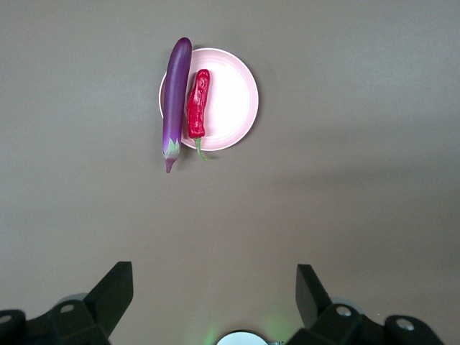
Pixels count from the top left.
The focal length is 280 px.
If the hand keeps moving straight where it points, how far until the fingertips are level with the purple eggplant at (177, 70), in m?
0.358 m
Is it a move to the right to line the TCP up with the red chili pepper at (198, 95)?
No
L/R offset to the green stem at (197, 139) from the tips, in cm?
6.1 cm to the left
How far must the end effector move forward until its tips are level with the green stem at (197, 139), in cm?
41.3 cm
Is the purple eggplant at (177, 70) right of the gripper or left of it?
Left
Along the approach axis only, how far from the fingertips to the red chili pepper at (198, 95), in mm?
389 mm
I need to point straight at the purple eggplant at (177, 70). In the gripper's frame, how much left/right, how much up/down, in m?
0.088 m to the left and 0.222 m up
